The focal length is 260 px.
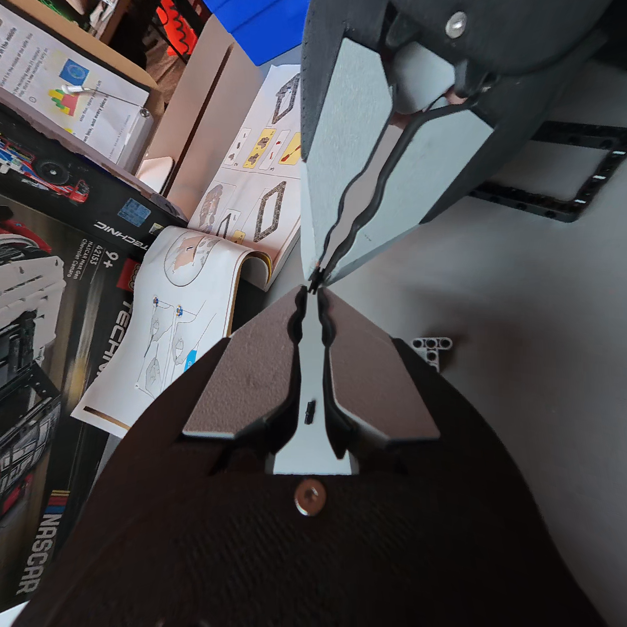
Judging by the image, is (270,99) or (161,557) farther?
(270,99)

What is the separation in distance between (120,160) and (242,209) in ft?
0.675

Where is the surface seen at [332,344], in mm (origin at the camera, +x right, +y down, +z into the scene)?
(7, 11, 96)

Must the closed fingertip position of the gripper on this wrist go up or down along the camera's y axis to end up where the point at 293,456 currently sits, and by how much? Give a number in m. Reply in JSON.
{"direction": "down", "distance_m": 0.122}

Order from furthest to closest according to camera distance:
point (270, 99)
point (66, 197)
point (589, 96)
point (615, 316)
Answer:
point (270, 99)
point (66, 197)
point (589, 96)
point (615, 316)

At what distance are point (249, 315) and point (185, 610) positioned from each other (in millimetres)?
231

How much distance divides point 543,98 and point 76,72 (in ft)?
1.773

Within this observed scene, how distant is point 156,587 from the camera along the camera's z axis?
4.0cm

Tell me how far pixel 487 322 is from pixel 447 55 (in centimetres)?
13.1

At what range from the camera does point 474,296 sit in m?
0.167

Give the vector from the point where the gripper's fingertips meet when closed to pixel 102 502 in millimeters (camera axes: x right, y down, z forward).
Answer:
(-42, 53, -100)

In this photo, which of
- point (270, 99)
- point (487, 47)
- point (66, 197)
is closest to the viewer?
point (487, 47)

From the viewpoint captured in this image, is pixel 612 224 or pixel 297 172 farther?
pixel 297 172

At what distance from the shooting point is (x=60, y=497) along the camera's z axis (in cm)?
28.8

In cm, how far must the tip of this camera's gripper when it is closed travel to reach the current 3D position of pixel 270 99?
33.2

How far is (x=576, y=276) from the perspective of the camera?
14.4cm

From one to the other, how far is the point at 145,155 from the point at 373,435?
0.494 m

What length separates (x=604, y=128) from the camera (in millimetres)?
151

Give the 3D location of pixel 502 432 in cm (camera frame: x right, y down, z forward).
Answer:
(10.2, 6.4, 14.1)

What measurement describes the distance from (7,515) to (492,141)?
47.5 cm

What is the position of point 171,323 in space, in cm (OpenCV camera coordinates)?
(-15.0, 1.1, 27.8)

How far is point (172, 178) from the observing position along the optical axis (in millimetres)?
449

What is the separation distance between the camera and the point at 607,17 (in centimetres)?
15.1

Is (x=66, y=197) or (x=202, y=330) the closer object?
(x=202, y=330)

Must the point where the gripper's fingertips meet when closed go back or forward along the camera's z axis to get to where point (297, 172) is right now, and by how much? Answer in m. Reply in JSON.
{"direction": "forward", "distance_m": 0.125}

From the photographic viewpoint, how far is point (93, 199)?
28.1cm

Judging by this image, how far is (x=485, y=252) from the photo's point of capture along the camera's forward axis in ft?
0.560
